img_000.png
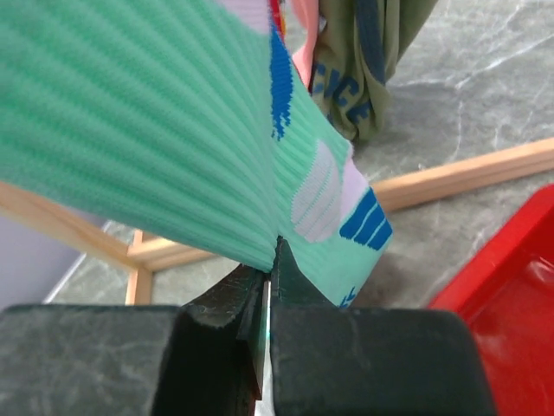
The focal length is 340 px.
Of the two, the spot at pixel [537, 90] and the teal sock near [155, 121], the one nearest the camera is the teal sock near [155, 121].
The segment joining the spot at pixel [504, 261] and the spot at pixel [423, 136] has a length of 185 mm.
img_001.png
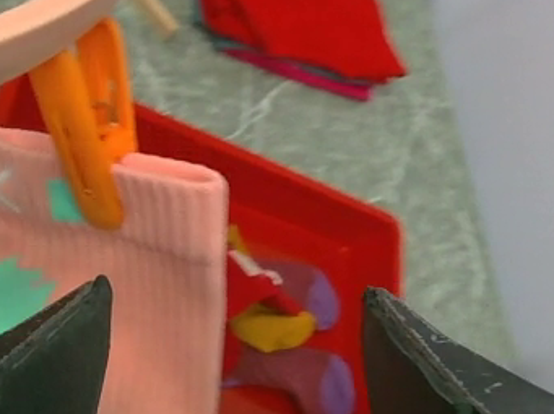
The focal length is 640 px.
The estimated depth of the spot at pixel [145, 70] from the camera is 670 mm.
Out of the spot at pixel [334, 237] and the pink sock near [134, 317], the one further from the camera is the spot at pixel [334, 237].
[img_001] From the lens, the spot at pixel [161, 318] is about 214 mm away.
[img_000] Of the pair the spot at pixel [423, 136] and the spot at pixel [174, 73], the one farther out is the spot at pixel [423, 136].
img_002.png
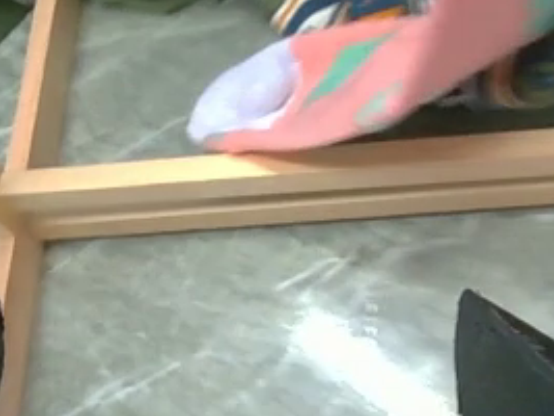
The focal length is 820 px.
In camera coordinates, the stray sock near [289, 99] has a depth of 326 mm.
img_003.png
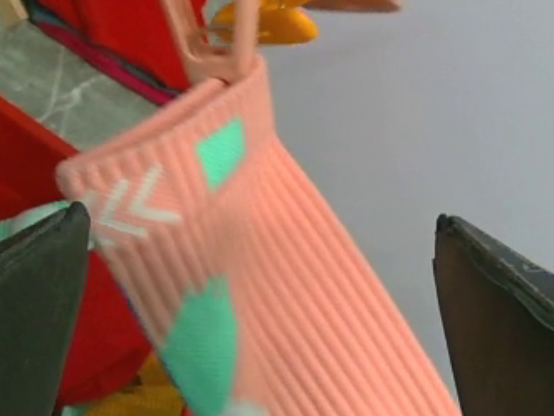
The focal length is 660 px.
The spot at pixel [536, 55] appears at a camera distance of 851 mm.
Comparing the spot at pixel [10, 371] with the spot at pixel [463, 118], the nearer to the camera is the spot at pixel [10, 371].
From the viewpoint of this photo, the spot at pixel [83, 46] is 685 mm away.
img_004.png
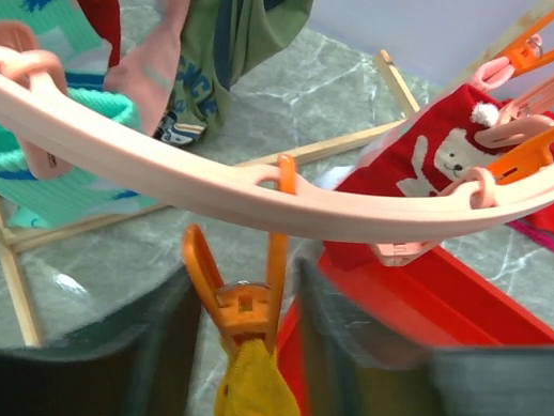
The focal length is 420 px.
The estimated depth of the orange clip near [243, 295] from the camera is 126 mm.
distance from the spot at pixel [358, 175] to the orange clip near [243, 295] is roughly 229 mm
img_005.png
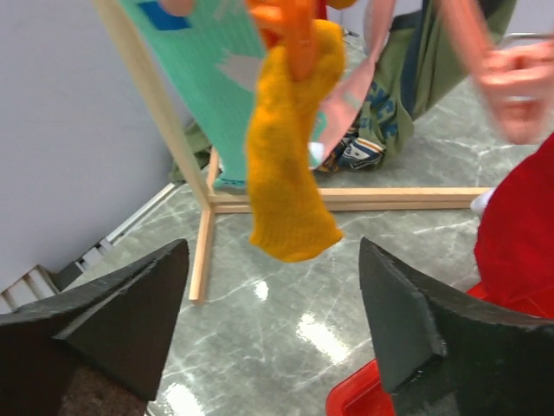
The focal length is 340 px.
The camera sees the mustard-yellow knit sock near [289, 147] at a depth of 141 mm.
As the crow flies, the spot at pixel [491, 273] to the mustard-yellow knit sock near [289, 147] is 259 mm.
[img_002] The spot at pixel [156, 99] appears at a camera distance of 389 mm.
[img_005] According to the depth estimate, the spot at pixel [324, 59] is 129 mm from the camera.
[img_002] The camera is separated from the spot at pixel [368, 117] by 259 mm.
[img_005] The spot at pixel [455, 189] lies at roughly 446 mm from the camera.
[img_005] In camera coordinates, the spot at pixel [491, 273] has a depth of 303 mm.
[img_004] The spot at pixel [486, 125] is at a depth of 233 mm.
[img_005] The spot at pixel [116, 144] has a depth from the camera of 452 mm.
